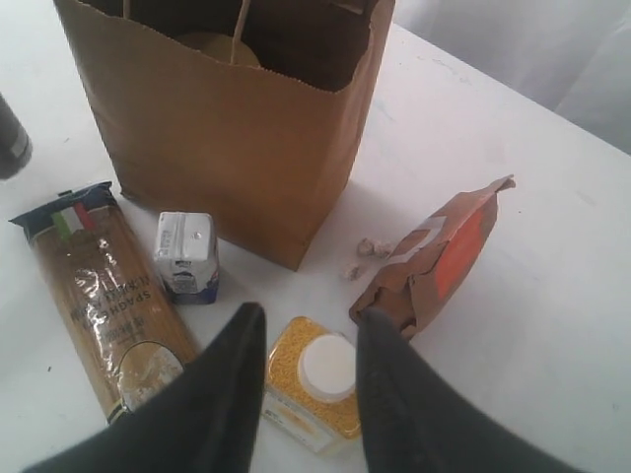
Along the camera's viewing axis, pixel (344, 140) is 35.7 cm out.
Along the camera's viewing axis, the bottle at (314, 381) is 29.4 cm out.
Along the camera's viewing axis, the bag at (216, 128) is 32.8 cm out.
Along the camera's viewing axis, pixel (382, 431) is 9.2 cm out.
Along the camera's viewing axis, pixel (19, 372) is 41.6 cm out.
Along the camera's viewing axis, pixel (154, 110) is 34.0 cm out.
